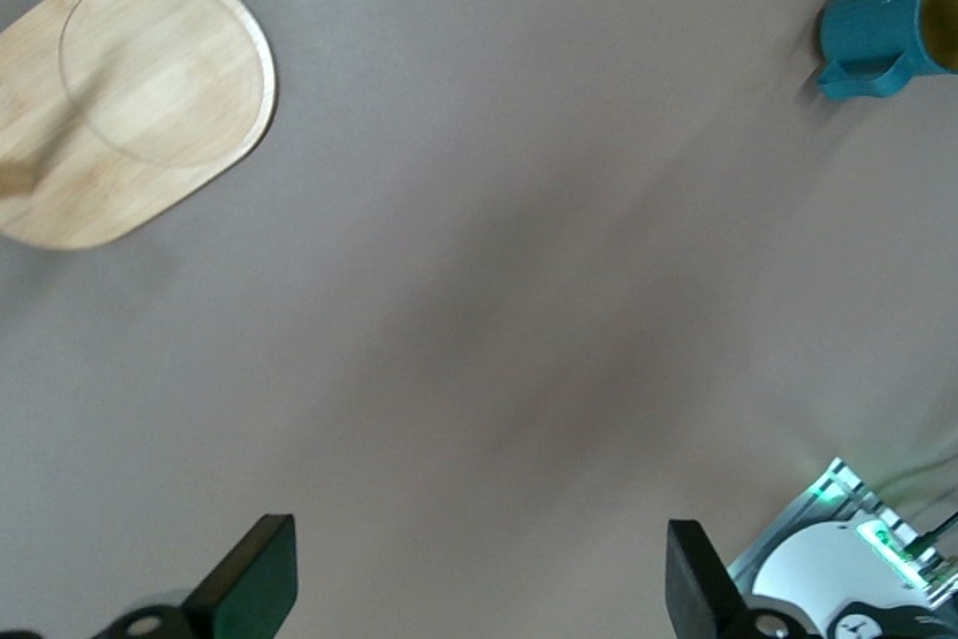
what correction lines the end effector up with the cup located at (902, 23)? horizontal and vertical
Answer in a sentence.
Slide 0.266 metres right and 0.220 metres up.
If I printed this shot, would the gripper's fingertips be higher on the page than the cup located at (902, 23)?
No.
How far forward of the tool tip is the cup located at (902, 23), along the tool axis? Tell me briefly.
Something like 0.278 metres.
